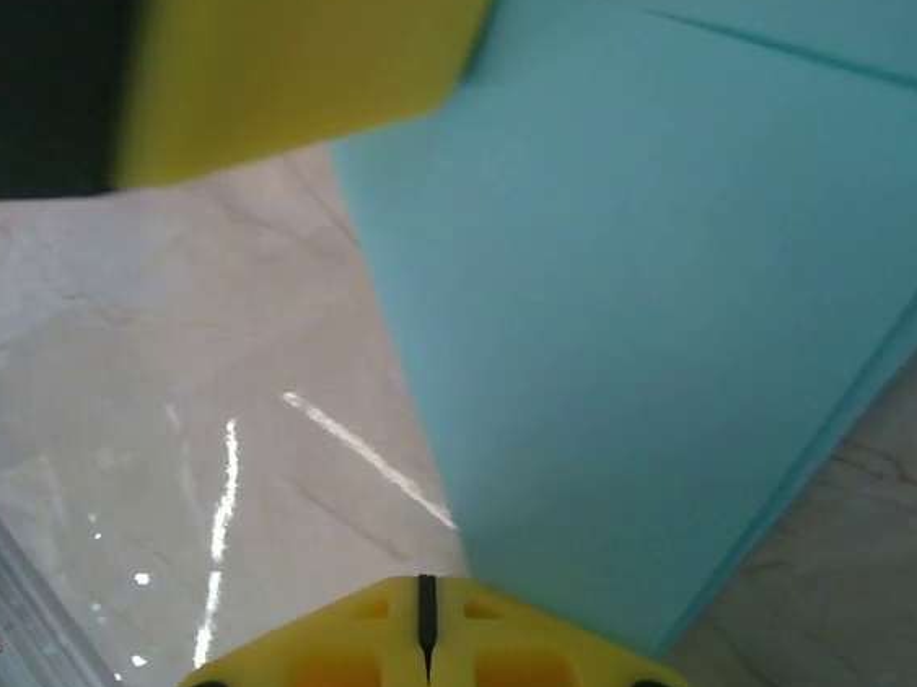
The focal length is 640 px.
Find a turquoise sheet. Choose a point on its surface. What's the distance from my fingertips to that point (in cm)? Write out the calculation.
Where the fingertips would meet: at (429, 613), depth ~ 9.3 cm
Turquoise sheet: at (657, 251), depth ~ 6.5 cm
Forward = object depth - fingertip depth = 6.5 - 9.3 = -2.8 cm
Right of the fingertips ~ 2.3 cm
Down from the fingertips ~ -4.7 cm
Straight-line distance = sqrt(forward**2 + right**2 + down**2) = sqrt((-2.8)**2 + 2.3**2 + (-4.7)**2) = 5.9 cm
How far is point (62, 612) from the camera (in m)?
0.254
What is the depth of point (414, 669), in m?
0.065
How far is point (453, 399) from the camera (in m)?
0.088
